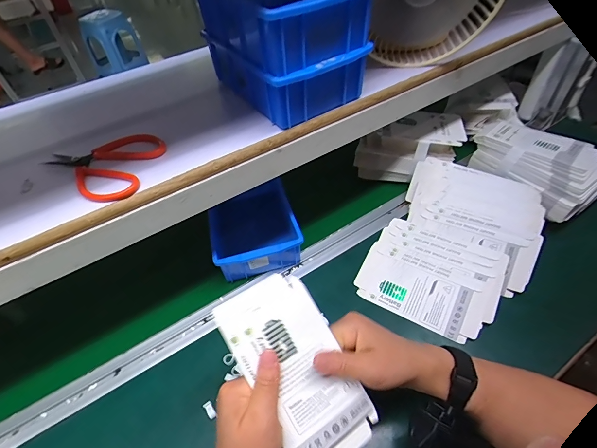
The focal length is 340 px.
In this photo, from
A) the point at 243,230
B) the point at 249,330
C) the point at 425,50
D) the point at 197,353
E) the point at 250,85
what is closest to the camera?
the point at 249,330

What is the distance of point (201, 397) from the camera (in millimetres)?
400

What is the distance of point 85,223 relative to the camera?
0.31m

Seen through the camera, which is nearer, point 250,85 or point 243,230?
point 250,85

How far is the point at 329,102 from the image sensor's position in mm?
395

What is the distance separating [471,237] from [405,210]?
12.4 cm

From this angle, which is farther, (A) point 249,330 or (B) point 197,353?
(B) point 197,353

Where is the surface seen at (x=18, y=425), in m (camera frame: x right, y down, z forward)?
(-0.341, 0.245, 0.408)

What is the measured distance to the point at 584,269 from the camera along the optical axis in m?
0.48

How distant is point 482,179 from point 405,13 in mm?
283

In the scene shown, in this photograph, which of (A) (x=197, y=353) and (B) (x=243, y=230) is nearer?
(A) (x=197, y=353)

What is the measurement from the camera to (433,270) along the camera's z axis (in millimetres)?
487

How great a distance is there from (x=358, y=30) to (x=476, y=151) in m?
0.35

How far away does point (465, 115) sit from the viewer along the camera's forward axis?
665 millimetres

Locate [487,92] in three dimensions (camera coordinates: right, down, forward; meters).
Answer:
(0.376, -0.260, 0.666)

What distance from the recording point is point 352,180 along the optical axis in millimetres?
650

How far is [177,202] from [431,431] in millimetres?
333

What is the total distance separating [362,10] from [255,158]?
0.18m

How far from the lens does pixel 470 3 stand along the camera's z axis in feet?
1.42

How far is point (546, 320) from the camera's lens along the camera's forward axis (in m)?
0.45

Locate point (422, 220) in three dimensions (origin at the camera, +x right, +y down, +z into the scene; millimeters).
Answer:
(196, -5, 531)

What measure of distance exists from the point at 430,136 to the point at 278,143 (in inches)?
13.04

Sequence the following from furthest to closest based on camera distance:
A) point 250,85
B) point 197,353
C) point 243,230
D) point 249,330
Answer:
point 243,230
point 197,353
point 250,85
point 249,330
